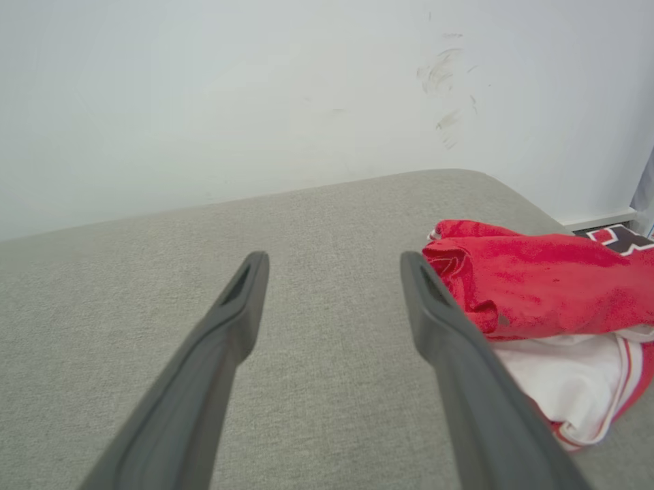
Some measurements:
### Can you tell how far pixel x=563, y=353 is from the camera, in centimeters?
Pixel x=563, y=353 sits about 21.0 centimeters away.

### pixel x=485, y=153 further from lens than pixel x=78, y=59
Return a boolean.
true

### Check whether the distance from the camera to pixel x=358, y=145 is below 130 centimeters. Return a boolean.
true

### Not the pixel distance, the real one: how far is pixel x=563, y=353 from pixel x=358, y=145, in centimeters?
I get 50.1 centimeters.

